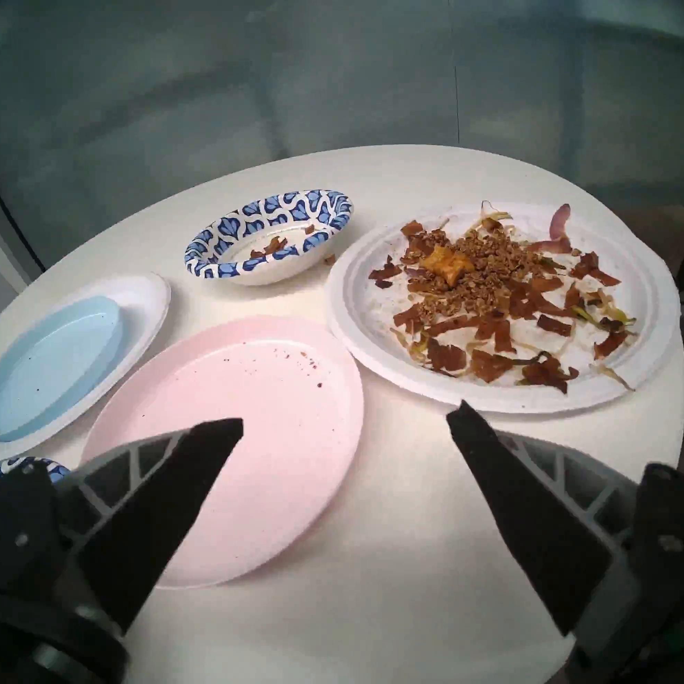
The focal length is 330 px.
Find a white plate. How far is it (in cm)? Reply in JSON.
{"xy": [362, 310], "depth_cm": 26.4}
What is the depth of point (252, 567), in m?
0.135
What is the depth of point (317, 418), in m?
0.202
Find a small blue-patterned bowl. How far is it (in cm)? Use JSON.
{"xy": [304, 219], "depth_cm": 40.4}
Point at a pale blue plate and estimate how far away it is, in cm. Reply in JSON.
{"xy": [65, 354], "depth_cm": 31.0}
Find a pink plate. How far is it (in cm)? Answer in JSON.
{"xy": [280, 374], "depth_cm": 23.6}
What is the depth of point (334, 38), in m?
0.630
